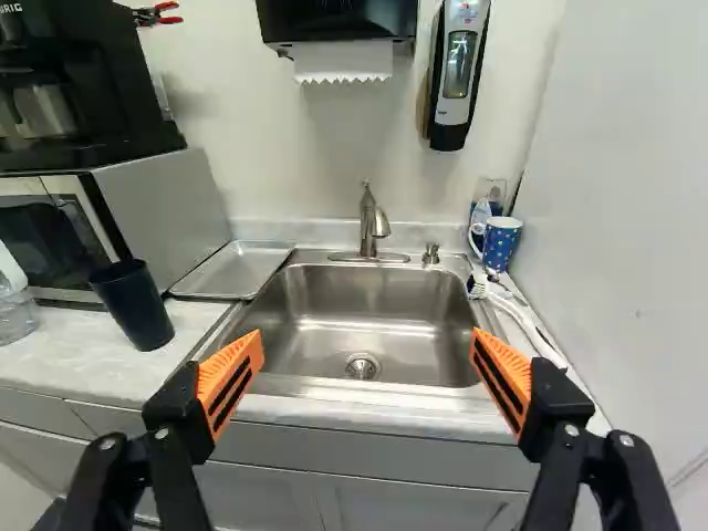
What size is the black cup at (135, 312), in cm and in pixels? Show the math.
Actual size ≈ 17.9 cm
Endpoints: (113, 264), (152, 350)
Apparent size = √((152 - 113)² + (350 - 264)²) = 94 px
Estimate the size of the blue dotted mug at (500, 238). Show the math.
Actual size ≈ 13.7 cm
Endpoints: (493, 268), (506, 217)
Apparent size = √((506 - 493)² + (268 - 217)²) = 53 px
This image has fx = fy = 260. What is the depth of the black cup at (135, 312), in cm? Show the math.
Depth = focal length × actual size / apparent size = 260 × 17.9 / 94 = 49.5 cm
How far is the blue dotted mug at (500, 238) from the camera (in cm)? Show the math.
Depth = focal length × actual size / apparent size = 260 × 13.7 / 53 = 67.2 cm
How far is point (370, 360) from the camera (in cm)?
76.4
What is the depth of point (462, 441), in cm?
40.7
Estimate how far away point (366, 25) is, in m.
0.457
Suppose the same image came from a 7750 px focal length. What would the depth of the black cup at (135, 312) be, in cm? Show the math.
Depth = focal length × actual size / apparent size = 7750 × 17.9 / 94 = 1475.8 cm
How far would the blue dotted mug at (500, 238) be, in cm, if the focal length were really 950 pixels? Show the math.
Depth = focal length × actual size / apparent size = 950 × 13.7 / 53 = 245.6 cm
